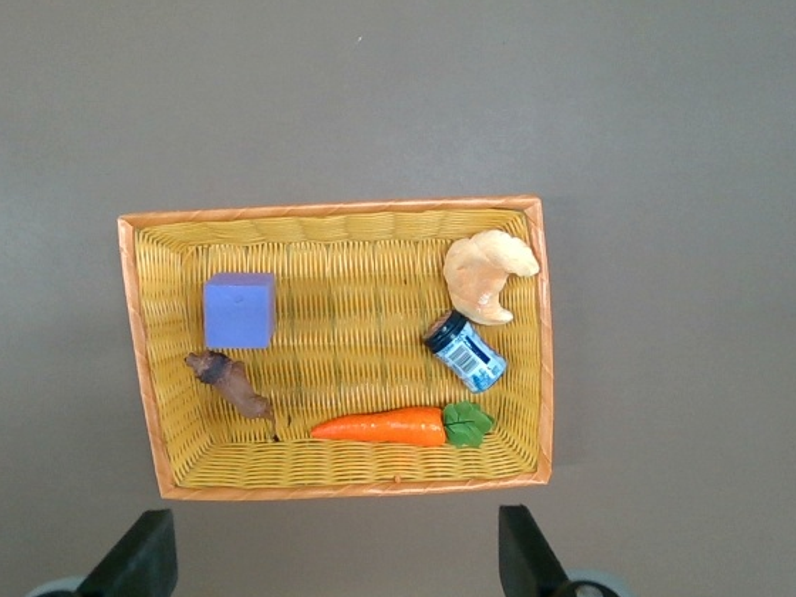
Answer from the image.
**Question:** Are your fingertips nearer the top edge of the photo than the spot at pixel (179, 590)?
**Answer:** yes

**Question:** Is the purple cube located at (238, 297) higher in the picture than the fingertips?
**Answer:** yes

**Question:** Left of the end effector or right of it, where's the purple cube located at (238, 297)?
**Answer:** left

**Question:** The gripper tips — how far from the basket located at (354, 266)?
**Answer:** around 42.1 centimeters

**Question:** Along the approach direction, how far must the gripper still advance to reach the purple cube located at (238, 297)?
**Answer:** around 35.6 centimeters

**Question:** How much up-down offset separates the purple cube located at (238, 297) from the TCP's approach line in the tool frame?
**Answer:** up: 3.5 centimeters

